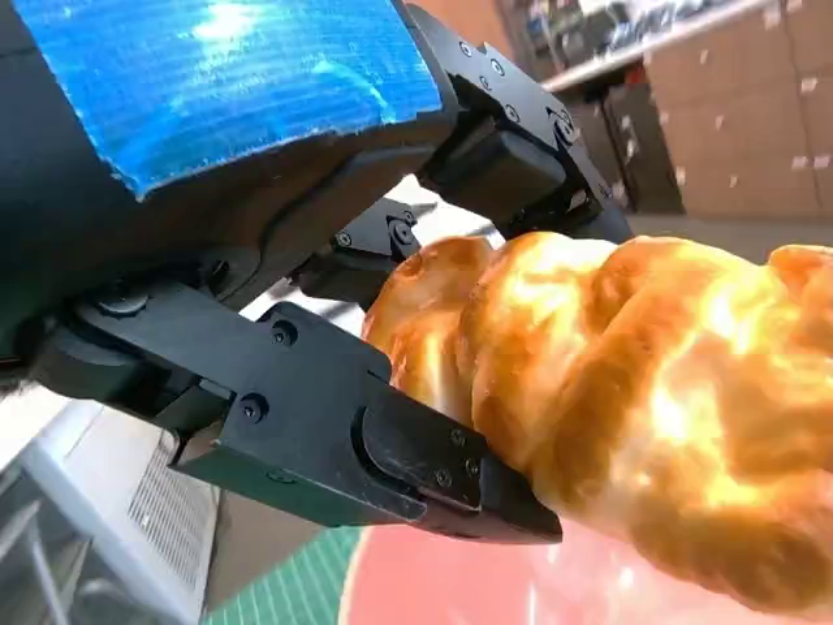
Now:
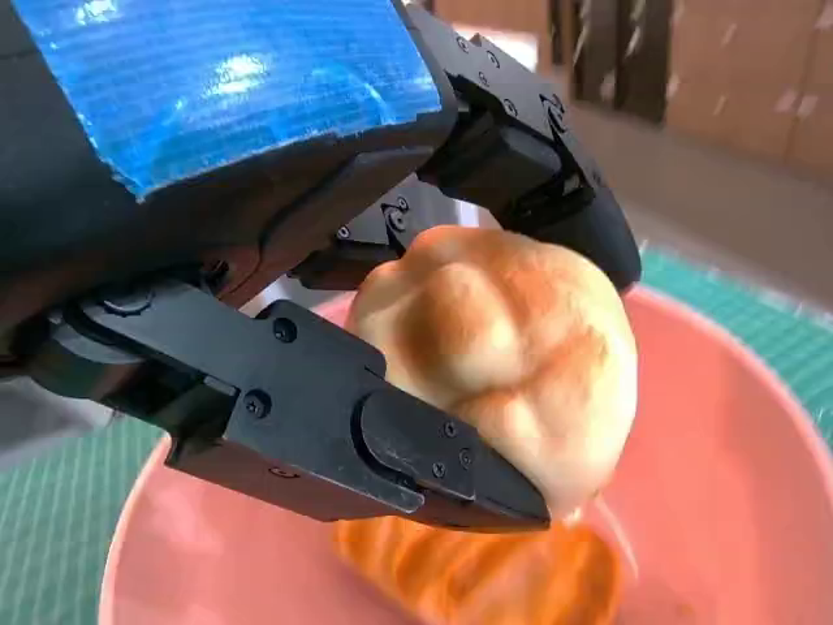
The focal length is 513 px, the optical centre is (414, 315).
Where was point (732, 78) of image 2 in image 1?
[736, 156]
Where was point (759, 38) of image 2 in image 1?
[749, 117]
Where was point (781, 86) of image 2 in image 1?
[788, 151]
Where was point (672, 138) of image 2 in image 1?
[696, 221]
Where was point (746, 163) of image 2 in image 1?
[780, 226]
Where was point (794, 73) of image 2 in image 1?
[796, 137]
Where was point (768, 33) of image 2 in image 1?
[756, 111]
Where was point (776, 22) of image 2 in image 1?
[759, 101]
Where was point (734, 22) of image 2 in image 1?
[720, 111]
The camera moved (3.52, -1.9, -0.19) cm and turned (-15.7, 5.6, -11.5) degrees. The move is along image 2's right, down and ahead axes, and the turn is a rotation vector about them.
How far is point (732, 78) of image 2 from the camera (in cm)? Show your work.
Match in image 1: (736, 156)
Lens distortion: small
Corrected for the turn = (736, 156) rotated by (15.7, -5.6, 11.5) degrees = (741, 70)
Disparity in x = 741 - 732 = 9 px, too small to triangulate
Estimated depth ≈ 187.1 cm
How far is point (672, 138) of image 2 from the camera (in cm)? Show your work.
Match in image 1: (696, 221)
Lens distortion: small
Corrected for the turn = (696, 221) rotated by (15.7, -5.6, 11.5) degrees = (679, 131)
Disparity in x = 679 - 672 = 7 px, too small to triangulate
Estimated depth ≈ 229.4 cm
